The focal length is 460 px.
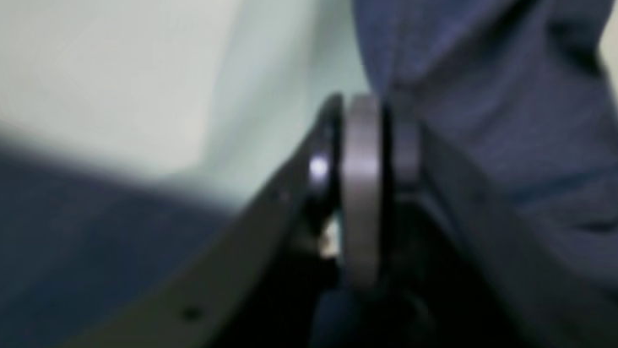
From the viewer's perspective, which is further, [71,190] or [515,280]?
[71,190]

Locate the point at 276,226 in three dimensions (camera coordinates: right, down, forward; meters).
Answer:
(-0.005, 0.008, 0.077)

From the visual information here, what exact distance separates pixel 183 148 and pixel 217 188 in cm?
1.7

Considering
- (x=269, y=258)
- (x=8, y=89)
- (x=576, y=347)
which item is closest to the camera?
(x=576, y=347)

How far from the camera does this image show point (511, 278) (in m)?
0.059

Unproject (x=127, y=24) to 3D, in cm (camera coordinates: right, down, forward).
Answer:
(-5.7, -4.8, 15.4)

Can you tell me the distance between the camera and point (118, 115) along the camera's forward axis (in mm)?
155

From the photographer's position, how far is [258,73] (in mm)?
160

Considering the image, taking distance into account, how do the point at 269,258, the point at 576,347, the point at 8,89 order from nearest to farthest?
the point at 576,347 → the point at 269,258 → the point at 8,89

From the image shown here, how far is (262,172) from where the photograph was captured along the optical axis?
6.34 inches

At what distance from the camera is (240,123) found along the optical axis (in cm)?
16.0

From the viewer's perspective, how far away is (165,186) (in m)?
0.155

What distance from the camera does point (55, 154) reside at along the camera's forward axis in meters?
0.152

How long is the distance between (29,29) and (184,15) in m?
0.044

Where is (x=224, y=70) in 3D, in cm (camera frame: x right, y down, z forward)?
(-2.7, -3.5, 15.9)

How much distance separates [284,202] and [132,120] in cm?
9.0

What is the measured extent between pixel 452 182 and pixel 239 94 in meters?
0.097

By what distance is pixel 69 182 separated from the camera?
0.494 ft

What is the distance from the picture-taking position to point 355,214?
94mm

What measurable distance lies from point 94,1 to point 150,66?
0.025 m

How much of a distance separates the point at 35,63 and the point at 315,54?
0.085 m

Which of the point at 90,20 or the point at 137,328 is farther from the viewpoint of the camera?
the point at 90,20

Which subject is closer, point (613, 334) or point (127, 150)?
point (613, 334)
